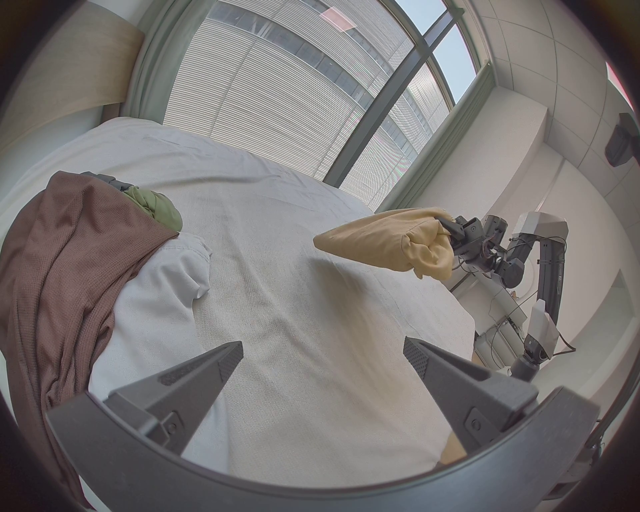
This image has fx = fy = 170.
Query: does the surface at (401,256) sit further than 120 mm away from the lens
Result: Yes.
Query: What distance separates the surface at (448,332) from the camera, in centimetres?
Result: It's about 51.4 cm away.
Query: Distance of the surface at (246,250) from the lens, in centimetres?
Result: It's about 30.9 cm away.
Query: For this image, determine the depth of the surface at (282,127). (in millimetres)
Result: About 1008 mm from the camera.
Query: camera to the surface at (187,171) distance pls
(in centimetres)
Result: About 37.7 cm from the camera.
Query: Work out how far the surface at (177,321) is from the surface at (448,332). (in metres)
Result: Around 0.754 m, point to point.
